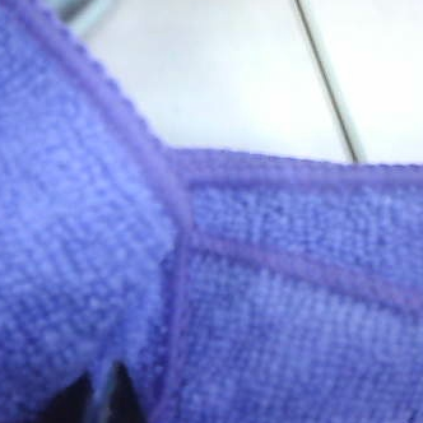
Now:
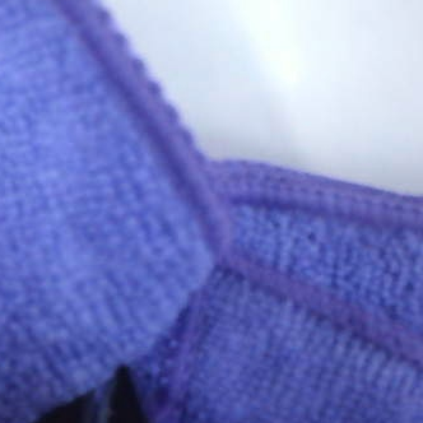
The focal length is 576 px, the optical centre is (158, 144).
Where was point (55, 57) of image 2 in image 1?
moved
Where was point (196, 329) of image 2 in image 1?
moved
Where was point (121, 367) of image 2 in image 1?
on the gripper
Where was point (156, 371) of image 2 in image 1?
moved
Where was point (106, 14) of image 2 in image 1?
moved
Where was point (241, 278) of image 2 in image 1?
moved
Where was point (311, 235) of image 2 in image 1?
moved
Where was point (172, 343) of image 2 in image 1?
moved
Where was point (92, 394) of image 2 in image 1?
on the gripper
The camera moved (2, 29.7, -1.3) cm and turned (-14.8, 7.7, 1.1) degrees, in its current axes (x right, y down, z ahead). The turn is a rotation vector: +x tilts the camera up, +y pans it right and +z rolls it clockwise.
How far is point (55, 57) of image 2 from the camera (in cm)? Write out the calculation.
In image 1: it moved, so can't triangulate
Estimated depth ≈ 10.2 cm
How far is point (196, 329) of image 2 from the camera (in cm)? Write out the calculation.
In image 1: it moved, so can't triangulate
Estimated depth ≈ 10.3 cm
